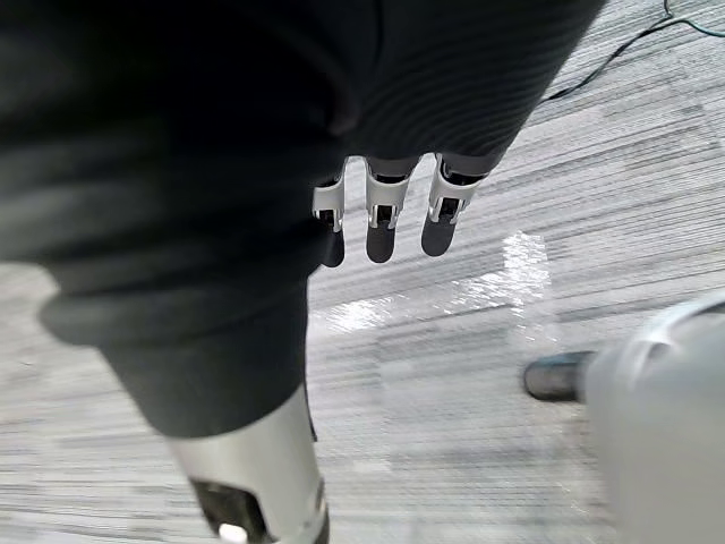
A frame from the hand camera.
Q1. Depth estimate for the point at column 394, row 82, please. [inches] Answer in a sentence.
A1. The point at column 394, row 82 appears at a camera distance of 2.5 in.

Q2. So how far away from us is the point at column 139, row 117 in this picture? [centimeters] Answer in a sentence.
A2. The point at column 139, row 117 has a depth from the camera of 3.8 cm.

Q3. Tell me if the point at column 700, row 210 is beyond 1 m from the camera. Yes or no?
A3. No

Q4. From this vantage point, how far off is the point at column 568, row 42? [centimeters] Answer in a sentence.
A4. Along the camera's viewing axis, the point at column 568, row 42 is 6.3 cm out.

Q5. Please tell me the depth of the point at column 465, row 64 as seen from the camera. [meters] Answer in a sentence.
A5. The camera is separated from the point at column 465, row 64 by 0.061 m.

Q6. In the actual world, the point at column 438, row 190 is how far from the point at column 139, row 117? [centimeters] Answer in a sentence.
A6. The estimated distance from the point at column 139, row 117 to the point at column 438, row 190 is 12.4 cm.

